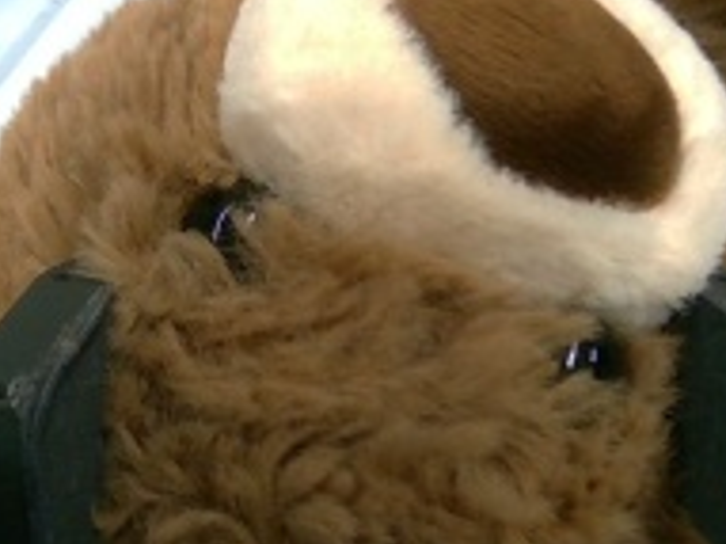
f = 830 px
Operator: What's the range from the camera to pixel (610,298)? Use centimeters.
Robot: 9 centimeters, roughly.
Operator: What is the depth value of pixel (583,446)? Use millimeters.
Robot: Around 94 millimeters.
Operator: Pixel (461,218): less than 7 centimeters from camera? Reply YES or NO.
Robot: NO
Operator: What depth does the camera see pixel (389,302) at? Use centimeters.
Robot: The depth is 9 centimeters.
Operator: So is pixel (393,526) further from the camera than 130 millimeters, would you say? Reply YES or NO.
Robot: NO
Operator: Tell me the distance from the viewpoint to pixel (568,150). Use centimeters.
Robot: The camera is 9 centimeters from pixel (568,150).
